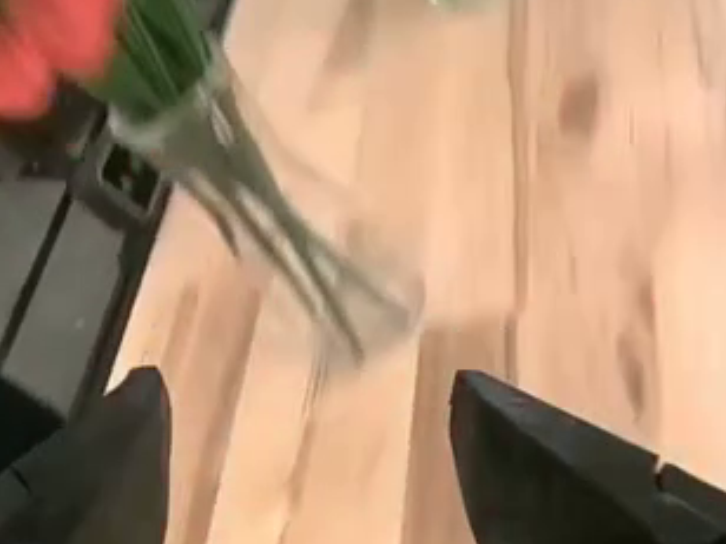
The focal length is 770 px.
Prompt: How far apart are the point at (710, 76) and the spray vase at pixel (260, 196) in real space, point to point, in meters? Return JSON.
Response: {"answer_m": 0.188}

Prompt: depth of the point at (274, 361)
Use meters. Return JSON.
Response: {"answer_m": 0.349}

Prompt: Quick sanity check: the spray vase at pixel (260, 196) more than 0.14 m out from the camera? Return JSON.
Response: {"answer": true}

Prompt: Taking depth into account, what's the distance between the point at (642, 130) and the point at (517, 144), in meters? Return JSON.
Response: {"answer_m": 0.051}

Prompt: What distance is the point at (517, 144) from the camera at, in meters? Return JSON.
Response: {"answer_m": 0.353}

Prompt: Is the gap between the camera and the point at (642, 130) smaller than 0.5 m? Return JSON.
Response: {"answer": true}

Prompt: Identify the one closer to the camera: the point at (552, 528) or the point at (710, 76). Return JSON.
Response: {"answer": "point at (552, 528)"}

Prompt: The point at (571, 194) — depth, in meters? Return JSON.
Response: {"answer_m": 0.324}

